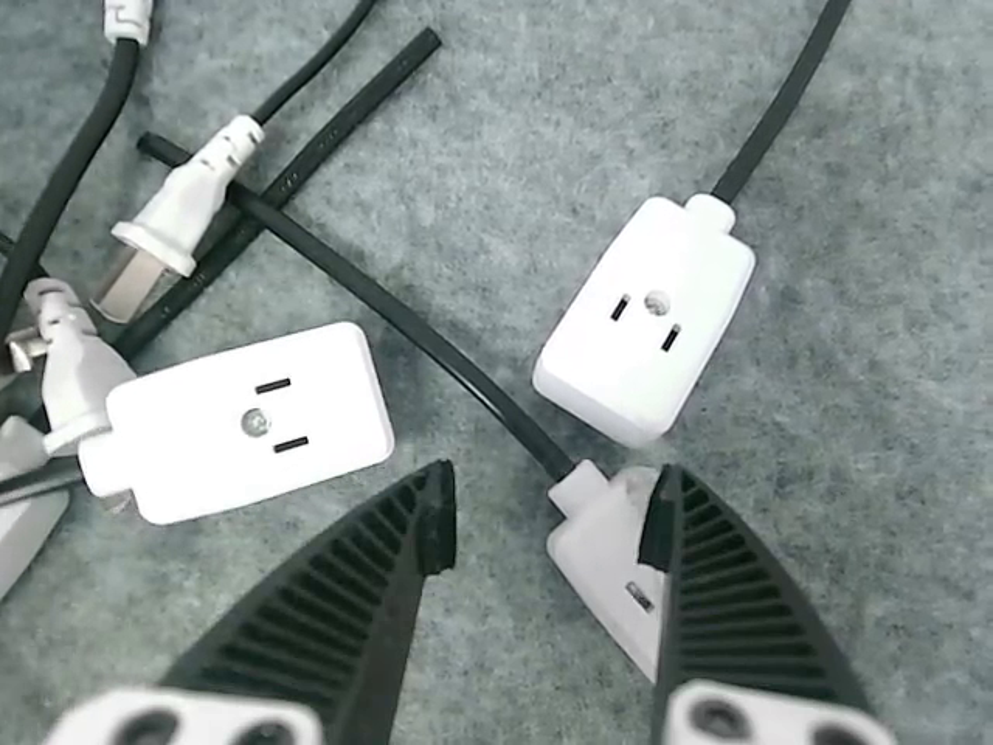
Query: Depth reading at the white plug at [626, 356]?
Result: Somewhere near 14.3 cm.
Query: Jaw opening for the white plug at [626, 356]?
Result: 2.9 cm or so.
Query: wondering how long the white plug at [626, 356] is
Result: It measures roughly 5.9 cm.
